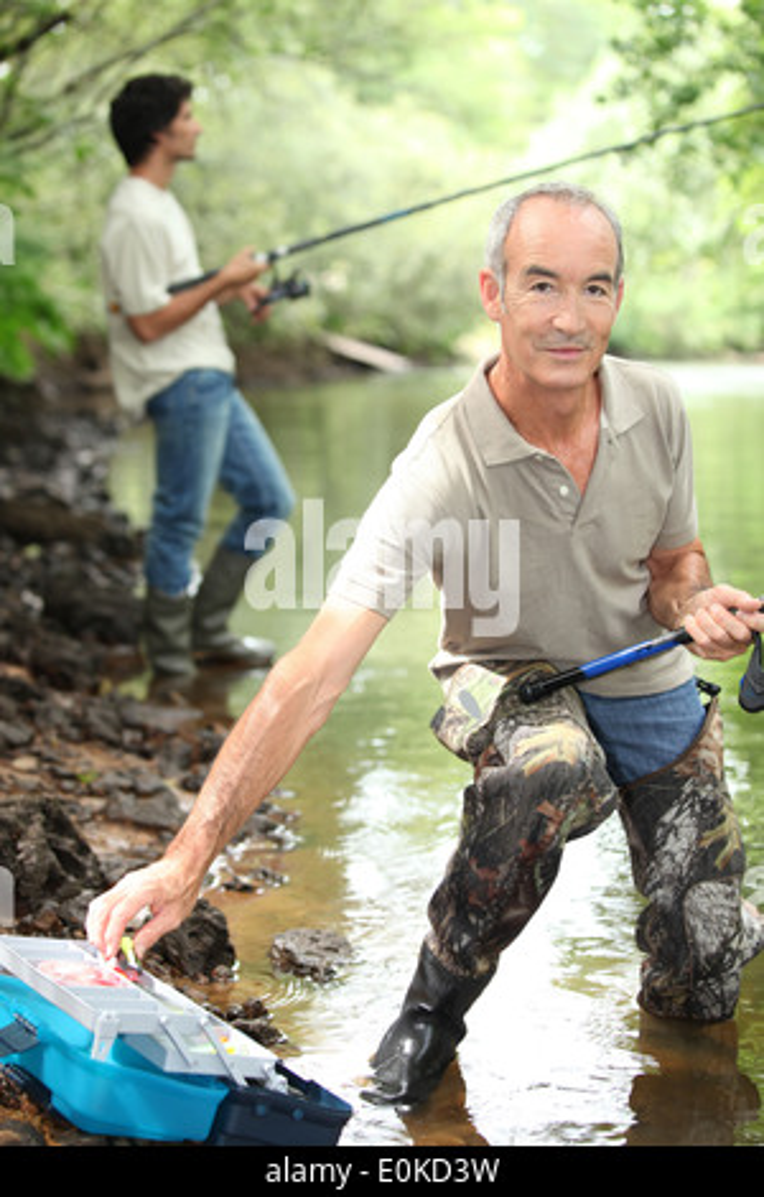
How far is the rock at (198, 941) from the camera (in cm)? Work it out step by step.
Endpoints: (226, 919), (171, 975)
Real size ≈ 19.1 cm
Apparent size = √((226 - 171)² + (975 - 919)²) = 78 px
Focal length ≈ 1910 px
Depth = focal length · real size / apparent size = 1910 · 19.1 / 78 = 467.7 cm
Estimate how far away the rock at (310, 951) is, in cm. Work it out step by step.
Endpoints: (270, 946), (350, 960)
Real size ≈ 20.2 cm
Apparent size = √((350 - 270)² + (960 - 946)²) = 81 px
Depth = focal length · real size / apparent size = 1910 · 20.2 / 81 = 476.3 cm
